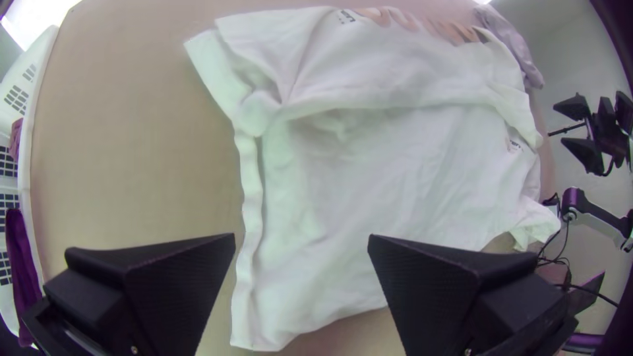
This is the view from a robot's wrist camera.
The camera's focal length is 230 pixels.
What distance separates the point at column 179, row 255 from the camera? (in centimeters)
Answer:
approx. 6.2 centimeters
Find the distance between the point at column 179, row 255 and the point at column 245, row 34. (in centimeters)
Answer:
approx. 19.4 centimeters
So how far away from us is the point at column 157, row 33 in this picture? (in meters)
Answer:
approx. 0.183 meters
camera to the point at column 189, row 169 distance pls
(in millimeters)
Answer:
approx. 178 millimeters
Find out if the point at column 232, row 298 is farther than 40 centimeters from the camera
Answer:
no
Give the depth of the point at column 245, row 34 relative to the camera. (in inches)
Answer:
approx. 6.8 inches
